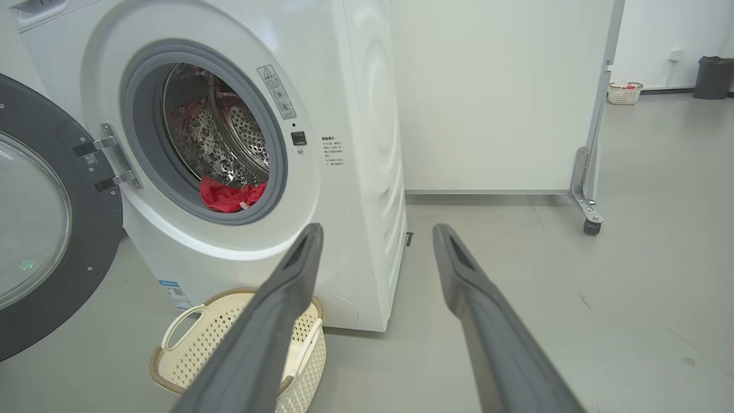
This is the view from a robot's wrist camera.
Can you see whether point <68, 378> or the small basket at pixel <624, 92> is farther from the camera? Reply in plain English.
I think the small basket at pixel <624, 92>.
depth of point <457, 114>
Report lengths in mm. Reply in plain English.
About 872 millimeters.
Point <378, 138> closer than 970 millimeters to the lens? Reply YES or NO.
YES
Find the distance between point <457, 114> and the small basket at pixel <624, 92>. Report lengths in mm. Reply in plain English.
Just about 2040 millimeters.
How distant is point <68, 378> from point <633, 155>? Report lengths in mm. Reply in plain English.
approx 2166 millimeters
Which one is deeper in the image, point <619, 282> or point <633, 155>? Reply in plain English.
My answer is point <633, 155>.
